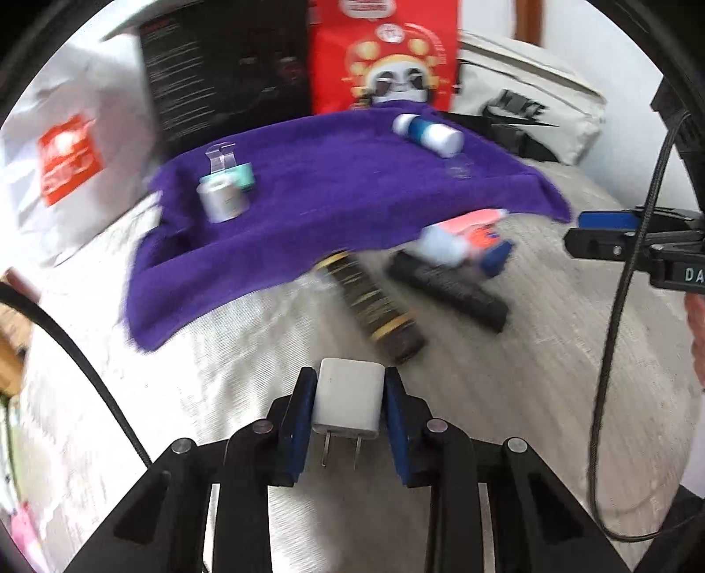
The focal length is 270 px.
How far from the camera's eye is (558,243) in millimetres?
188

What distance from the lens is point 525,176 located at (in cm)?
18.6

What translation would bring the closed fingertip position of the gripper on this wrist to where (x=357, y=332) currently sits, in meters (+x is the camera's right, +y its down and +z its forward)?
(0.005, -0.021, 0.014)

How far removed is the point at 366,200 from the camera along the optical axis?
152 millimetres

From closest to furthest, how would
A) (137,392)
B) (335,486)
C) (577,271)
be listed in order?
(335,486), (137,392), (577,271)

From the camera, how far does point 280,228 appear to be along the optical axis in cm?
14.3

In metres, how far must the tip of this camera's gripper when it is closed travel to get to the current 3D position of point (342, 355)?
0.012

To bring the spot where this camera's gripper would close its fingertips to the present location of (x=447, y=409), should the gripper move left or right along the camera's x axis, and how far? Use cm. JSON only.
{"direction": "right", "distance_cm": 4.8}

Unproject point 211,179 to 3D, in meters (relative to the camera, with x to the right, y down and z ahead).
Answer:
(-0.114, -0.106, 0.188)

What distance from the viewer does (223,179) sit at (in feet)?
0.610

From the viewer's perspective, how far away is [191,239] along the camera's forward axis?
0.181 metres

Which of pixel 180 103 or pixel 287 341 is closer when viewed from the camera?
pixel 287 341

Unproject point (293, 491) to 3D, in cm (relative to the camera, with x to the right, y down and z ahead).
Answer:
(-2.4, 8.2, 9.7)

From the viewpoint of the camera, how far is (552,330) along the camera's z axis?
13.9 cm

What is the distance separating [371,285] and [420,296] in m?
0.031

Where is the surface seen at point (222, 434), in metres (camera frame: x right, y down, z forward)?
(-0.062, 0.063, 0.112)

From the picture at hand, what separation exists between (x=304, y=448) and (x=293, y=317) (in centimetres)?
8.3

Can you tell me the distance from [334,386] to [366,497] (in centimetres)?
5.4

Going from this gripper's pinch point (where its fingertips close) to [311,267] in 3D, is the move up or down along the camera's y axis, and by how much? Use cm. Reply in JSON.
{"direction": "up", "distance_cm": 5.9}

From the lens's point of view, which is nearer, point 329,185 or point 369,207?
point 369,207

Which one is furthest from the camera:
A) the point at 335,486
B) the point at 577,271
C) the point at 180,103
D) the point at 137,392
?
the point at 180,103

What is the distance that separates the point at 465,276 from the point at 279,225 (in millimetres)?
120

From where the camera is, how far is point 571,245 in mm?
122

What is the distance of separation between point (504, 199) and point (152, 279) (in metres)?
0.270

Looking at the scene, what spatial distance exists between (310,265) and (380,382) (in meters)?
0.093

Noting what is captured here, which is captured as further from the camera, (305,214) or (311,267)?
(311,267)

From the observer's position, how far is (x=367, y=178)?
228 millimetres
